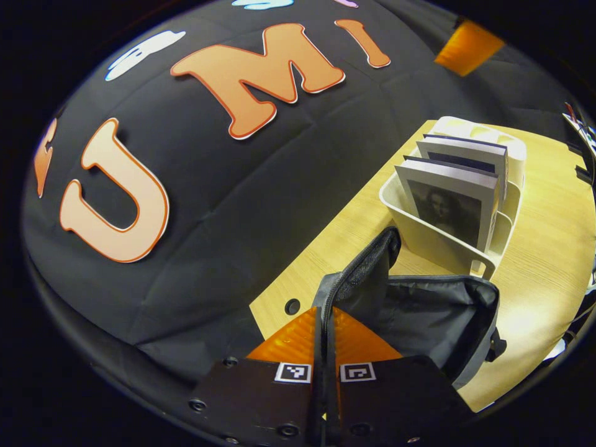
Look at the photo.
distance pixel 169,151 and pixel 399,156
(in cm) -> Somewhere around 73.4 centimeters.
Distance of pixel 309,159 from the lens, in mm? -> It's about 493 millimeters away.
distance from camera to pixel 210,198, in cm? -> 40.5 centimeters or so.
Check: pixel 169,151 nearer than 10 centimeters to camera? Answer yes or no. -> no
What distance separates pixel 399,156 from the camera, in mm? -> Roughly 644 millimeters.
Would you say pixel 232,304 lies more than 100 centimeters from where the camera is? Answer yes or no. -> no
